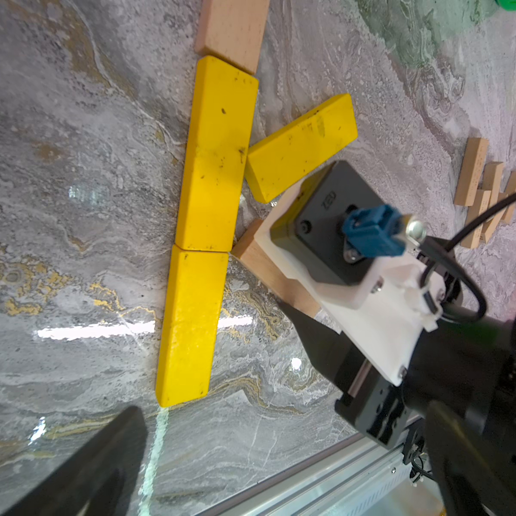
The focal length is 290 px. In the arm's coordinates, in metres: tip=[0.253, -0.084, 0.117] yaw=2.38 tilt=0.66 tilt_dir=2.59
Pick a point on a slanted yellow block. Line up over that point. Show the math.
Slanted yellow block: at (198, 267)
Going straight down, the gripper lands at: (187, 303)
Error right in the picture ≈ 0.009 m
Error up in the picture ≈ 0.018 m
Picture right, in the arm's axes = (cos(yaw), sin(yaw)) = (cos(2.38), sin(2.38)) = (-0.724, 0.690)
Picture up, in the arm's axes = (-sin(yaw), cos(yaw)) = (-0.690, -0.724)
Move = error right × picture right + error up × picture up = 0.009 × (-0.724, 0.690) + 0.018 × (-0.690, -0.724) = (-0.019, -0.007) m
Goal = tip + move = (0.253, -0.084) + (-0.019, -0.007) = (0.234, -0.091) m
Length of the move = √((-0.019)² + (-0.007)²) = 0.02025 m
Lined up already (within 0.02 m)? 0.02025 ≥ 0.02, so no
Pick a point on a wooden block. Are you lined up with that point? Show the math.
Wooden block: at (233, 20)
Going straight down, the gripper lands at: (187, 303)
Error right in the picture ≈ 0.037 m
Error up in the picture ≈ 0.132 m
Picture right, in the arm's axes = (cos(yaw), sin(yaw)) = (cos(2.38), sin(2.38)) = (-0.724, 0.690)
Picture up, in the arm's axes = (-sin(yaw), cos(yaw)) = (-0.690, -0.724)
Move = error right × picture right + error up × picture up = 0.037 × (-0.724, 0.690) + 0.132 × (-0.690, -0.724) = (-0.118, -0.070) m
Goal = tip + move = (0.253, -0.084) + (-0.118, -0.070) = (0.135, -0.154) m
Length of the move = √((-0.118)² + (-0.070)²) = 0.137 m
Lined up (within 0.02 m)? 0.137 ≥ 0.02, so no
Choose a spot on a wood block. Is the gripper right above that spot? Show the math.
Wood block: at (476, 144)
Going straight down, the gripper lands at: (187, 303)
Error right in the picture ≈ 0.353 m
Error up in the picture ≈ 0.078 m
Picture right, in the arm's axes = (cos(yaw), sin(yaw)) = (cos(2.38), sin(2.38)) = (-0.724, 0.690)
Picture up, in the arm's axes = (-sin(yaw), cos(yaw)) = (-0.690, -0.724)
Move = error right × picture right + error up × picture up = 0.353 × (-0.724, 0.690) + 0.078 × (-0.690, -0.724) = (-0.309, 0.187) m
Goal = tip + move = (0.253, -0.084) + (-0.309, 0.187) = (-0.056, 0.103) m
Length of the move = √((-0.309)² + 0.187²) = 0.361 m
Lined up (within 0.02 m)? 0.361 ≥ 0.02, so no
